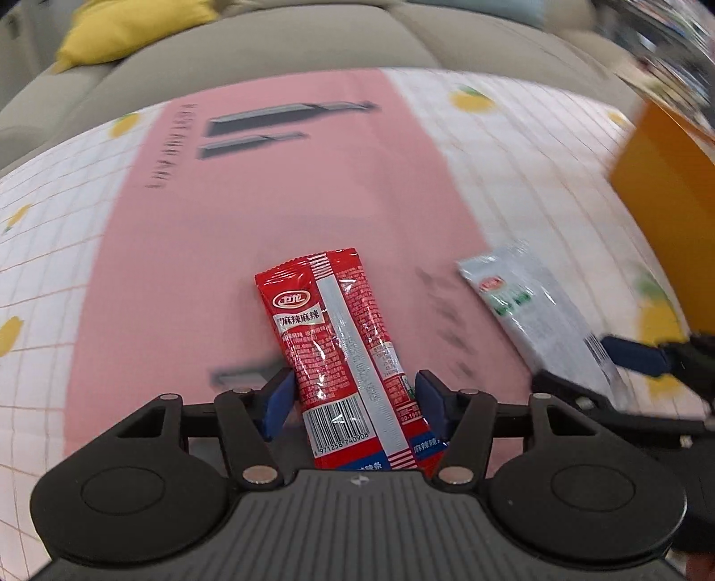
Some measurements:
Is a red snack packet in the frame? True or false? true
